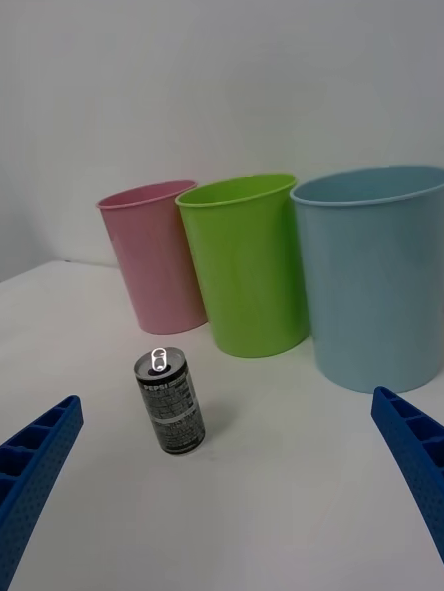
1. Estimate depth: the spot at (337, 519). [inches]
The spot at (337, 519) sits about 12.6 inches away.
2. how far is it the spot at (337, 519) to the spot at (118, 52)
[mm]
My estimate is 768 millimetres.
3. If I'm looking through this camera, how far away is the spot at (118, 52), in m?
Close to 0.687 metres.
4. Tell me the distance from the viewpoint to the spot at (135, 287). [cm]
Estimated at 62.3 centimetres.
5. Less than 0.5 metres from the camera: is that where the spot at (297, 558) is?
Yes
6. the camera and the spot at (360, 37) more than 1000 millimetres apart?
No
